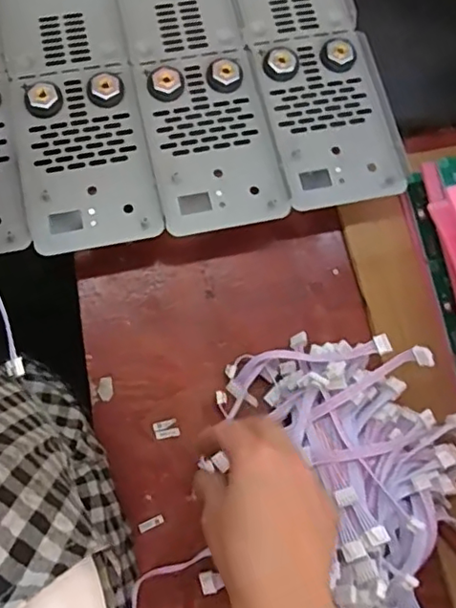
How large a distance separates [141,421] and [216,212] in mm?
171

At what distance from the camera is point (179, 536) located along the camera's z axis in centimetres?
45.5

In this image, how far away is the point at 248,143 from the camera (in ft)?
1.563

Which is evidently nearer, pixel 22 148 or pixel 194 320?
pixel 22 148

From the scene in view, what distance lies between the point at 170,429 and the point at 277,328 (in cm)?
11.8

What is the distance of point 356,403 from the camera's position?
44.8cm

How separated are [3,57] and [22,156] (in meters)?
0.093

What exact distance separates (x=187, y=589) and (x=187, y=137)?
34.0cm

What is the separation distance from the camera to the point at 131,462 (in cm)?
46.3

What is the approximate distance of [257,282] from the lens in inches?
19.89

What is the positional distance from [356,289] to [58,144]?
27.0 centimetres

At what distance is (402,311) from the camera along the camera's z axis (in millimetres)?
505

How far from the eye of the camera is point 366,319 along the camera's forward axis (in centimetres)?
50.3

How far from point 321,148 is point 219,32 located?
0.136 metres

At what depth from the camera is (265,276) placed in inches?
19.97

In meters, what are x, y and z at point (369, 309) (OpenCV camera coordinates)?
(0.114, 0.002, 0.505)

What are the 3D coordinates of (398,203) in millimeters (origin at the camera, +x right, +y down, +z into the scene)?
(145, -88, 523)

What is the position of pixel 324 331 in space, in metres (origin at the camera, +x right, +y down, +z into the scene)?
(0.077, 0.020, 0.500)

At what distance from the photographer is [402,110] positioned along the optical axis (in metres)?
0.539

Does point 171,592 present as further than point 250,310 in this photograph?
No
